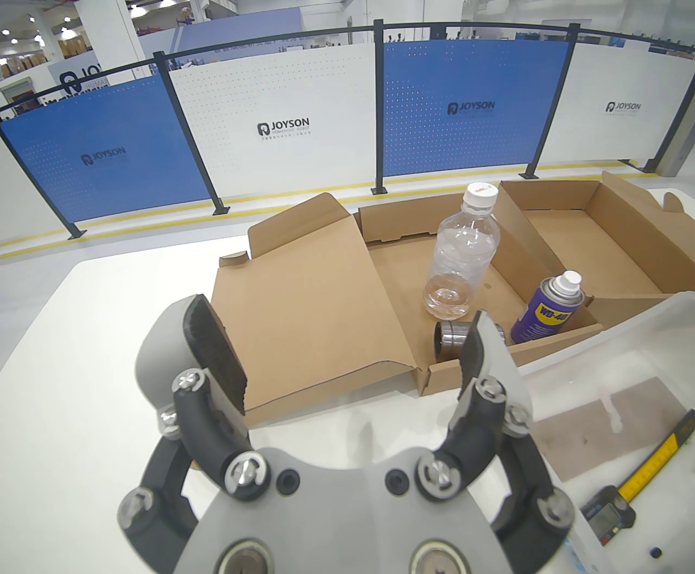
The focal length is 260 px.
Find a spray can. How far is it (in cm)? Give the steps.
Position in the image: (558, 295)
Edges: (533, 296), (563, 323)
Size in pixels = sqrt((563 - 533)**2 + (323 - 296)**2) = 40 px
True size ~ 4.1 cm
Depth = focal length * true size / size in pixels = 260 * 4.1 / 40 = 26.6 cm
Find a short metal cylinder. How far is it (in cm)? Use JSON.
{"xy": [449, 334], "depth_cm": 29.7}
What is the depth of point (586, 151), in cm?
216.6
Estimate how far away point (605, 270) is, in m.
0.409
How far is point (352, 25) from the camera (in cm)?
162.6
